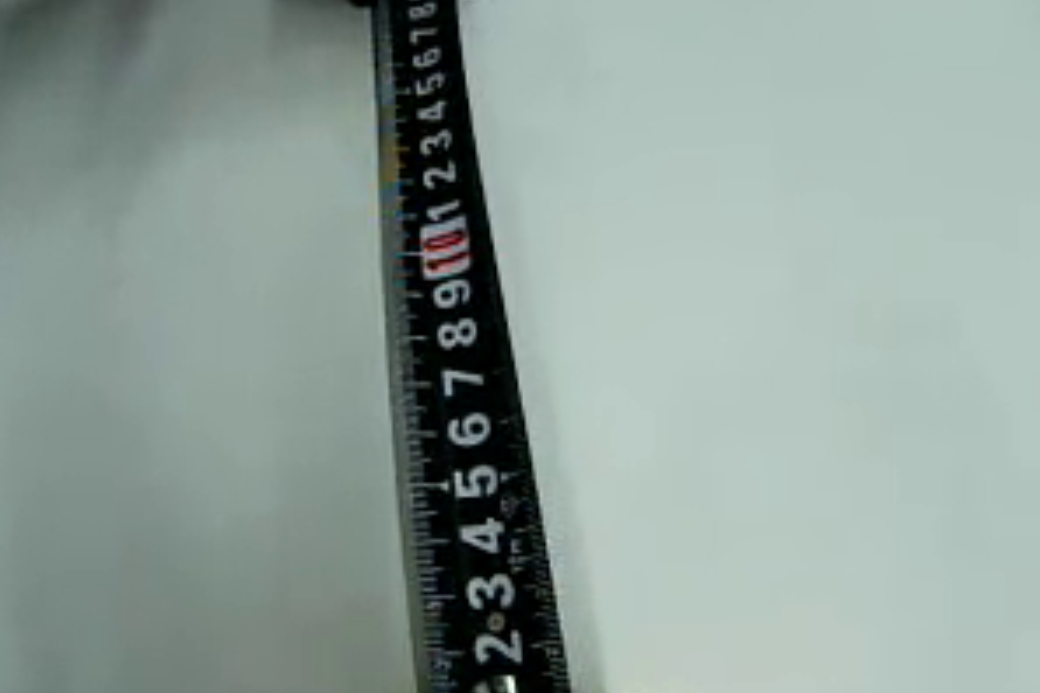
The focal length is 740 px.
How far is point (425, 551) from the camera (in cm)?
11.7
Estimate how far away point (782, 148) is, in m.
0.170
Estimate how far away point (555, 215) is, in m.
0.165
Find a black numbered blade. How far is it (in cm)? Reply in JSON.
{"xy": [495, 677], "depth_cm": 10.8}
